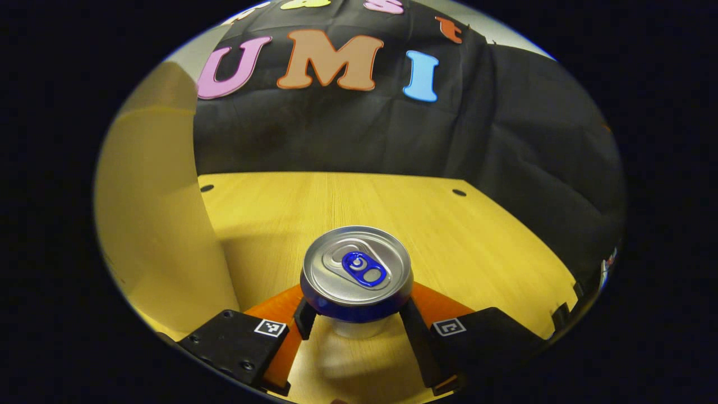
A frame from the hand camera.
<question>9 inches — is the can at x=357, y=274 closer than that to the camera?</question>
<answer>yes</answer>
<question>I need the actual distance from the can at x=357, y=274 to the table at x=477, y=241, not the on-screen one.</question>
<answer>13.7 inches</answer>
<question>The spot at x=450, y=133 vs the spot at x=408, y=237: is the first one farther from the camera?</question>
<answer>yes</answer>
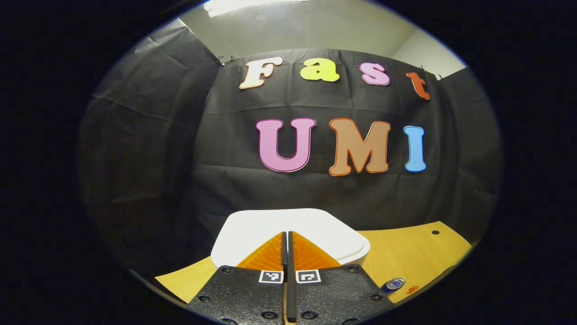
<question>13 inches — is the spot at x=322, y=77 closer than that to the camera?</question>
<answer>no</answer>
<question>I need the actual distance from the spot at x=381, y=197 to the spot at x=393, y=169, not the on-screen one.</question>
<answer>7.0 inches</answer>
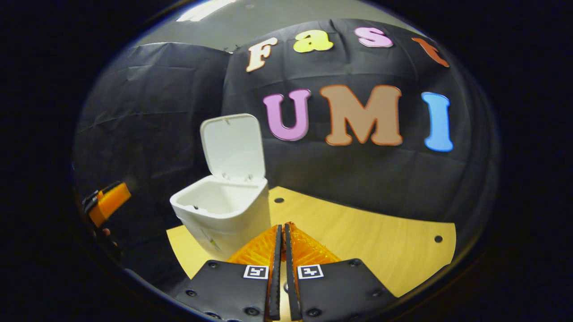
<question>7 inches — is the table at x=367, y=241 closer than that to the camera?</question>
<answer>no</answer>
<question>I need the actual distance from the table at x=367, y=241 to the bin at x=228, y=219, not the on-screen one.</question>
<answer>17.6 inches</answer>
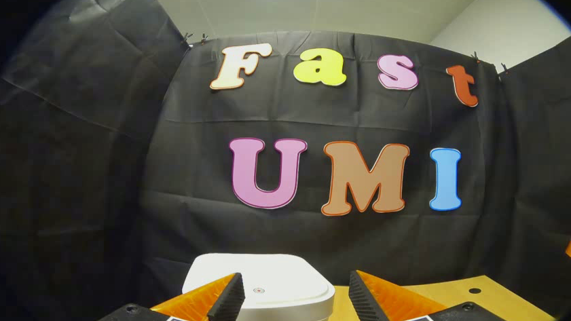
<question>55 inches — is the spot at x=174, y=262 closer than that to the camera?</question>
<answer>yes</answer>
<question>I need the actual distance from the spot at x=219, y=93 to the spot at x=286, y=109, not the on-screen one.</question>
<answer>12.6 inches</answer>
